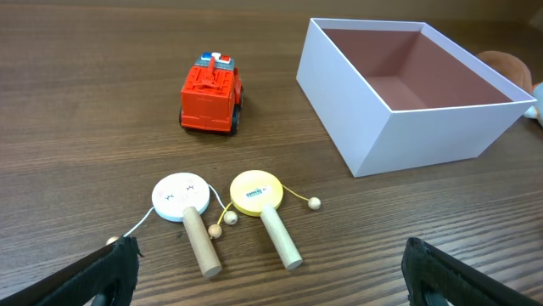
Question: what's the in-plane offset to the toy car at [212, 92] from the tool tip's line
Options: right by 5.6 cm and up by 1.0 cm | left by 5.6 cm and up by 1.0 cm
Answer: left by 5.6 cm and up by 1.0 cm

Question: Approach-axis distance from fingertips to the toy car at [212, 92], please.
Options: 18.8 cm | 36.1 cm
Answer: 18.8 cm

